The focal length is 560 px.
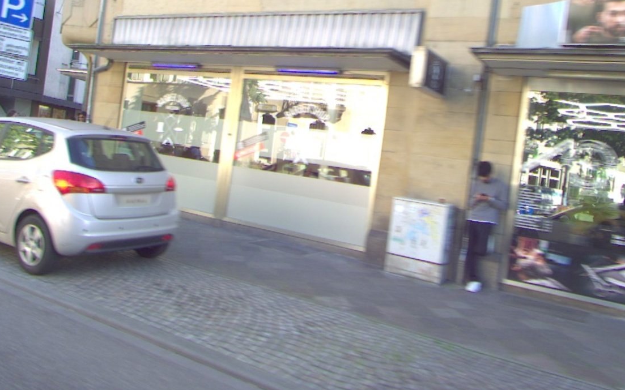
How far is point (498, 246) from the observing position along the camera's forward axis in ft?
25.0

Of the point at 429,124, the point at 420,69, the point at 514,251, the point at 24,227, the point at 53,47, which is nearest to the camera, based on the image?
the point at 24,227

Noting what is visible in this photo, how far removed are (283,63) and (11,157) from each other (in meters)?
4.31

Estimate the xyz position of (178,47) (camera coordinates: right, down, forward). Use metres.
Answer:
(-2.27, -2.41, 9.35)

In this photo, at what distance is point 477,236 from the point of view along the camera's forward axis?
7.45 metres

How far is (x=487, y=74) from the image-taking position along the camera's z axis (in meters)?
7.72

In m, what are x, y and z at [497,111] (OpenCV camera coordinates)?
(2.55, -1.12, 7.66)

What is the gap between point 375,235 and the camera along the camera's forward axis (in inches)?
334

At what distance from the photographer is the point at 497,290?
755 centimetres

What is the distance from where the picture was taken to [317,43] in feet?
29.5

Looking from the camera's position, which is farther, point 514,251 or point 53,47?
point 53,47

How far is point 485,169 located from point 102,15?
8.86 metres

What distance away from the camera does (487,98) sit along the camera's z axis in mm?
7701

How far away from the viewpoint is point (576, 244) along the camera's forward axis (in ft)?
23.6

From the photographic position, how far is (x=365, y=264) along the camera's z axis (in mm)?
8418

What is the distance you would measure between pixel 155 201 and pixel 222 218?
3670 mm

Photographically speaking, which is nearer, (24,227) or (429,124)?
(24,227)

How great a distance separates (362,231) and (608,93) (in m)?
3.83

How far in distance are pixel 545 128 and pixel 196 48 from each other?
791cm

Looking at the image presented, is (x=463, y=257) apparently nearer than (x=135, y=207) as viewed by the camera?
No

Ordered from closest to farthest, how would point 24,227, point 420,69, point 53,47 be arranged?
point 24,227
point 420,69
point 53,47

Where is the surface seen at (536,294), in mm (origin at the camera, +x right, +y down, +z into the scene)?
(2935, 1249, 7381)

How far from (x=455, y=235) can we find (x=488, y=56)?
8.00ft
